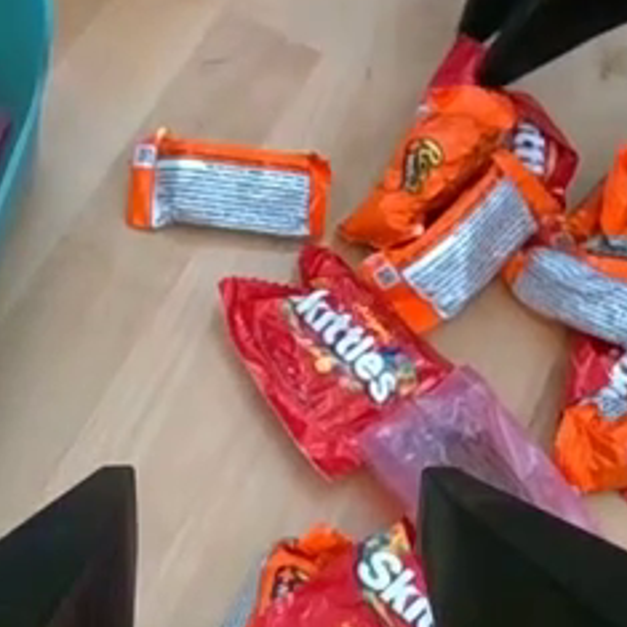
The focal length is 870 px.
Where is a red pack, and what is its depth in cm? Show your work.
Pixel: (337, 356)
Opposite edges: (241, 277), (380, 413)
Span in the image = sqrt((380 - 241)^2 + (413 - 277)^2) = 194 px
Physical span: about 7.0 cm
Depth = focal length * physical span / span in the image = 870 * 7.0 / 194 = 31.4 cm
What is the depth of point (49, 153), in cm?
34.9
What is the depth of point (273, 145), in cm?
35.7
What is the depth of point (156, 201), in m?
0.334
